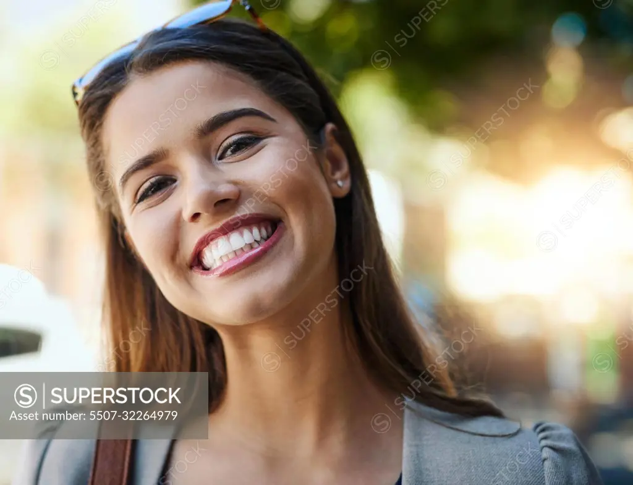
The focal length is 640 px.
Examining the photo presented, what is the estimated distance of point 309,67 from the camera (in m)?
1.88

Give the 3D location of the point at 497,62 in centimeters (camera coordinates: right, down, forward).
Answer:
(124, -124, 436)

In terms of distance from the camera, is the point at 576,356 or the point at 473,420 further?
the point at 576,356

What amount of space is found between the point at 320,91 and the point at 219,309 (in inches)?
30.0

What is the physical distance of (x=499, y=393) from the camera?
5836mm

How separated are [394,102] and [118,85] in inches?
128

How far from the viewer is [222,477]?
159 cm

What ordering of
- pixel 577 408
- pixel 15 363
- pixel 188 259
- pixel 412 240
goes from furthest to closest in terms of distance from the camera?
pixel 412 240 → pixel 577 408 → pixel 15 363 → pixel 188 259

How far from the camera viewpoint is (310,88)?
5.95ft

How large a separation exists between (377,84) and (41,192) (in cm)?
454

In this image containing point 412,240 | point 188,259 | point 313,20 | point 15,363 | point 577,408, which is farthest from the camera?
point 412,240

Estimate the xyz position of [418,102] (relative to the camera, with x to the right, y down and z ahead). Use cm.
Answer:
(71, -99, 447)

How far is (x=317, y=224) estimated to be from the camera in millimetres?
1549

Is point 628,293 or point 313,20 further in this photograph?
point 628,293

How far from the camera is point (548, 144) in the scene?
500 cm

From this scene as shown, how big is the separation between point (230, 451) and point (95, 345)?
2.14 ft

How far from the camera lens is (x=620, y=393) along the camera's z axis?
4715 millimetres

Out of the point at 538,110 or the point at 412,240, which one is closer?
the point at 538,110

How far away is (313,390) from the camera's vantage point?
167 centimetres

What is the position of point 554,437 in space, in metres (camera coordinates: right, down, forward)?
(0.61, 0.50, 1.64)

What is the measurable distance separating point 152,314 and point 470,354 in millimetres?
1815

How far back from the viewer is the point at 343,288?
5.99 ft

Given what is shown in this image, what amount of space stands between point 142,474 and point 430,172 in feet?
14.7
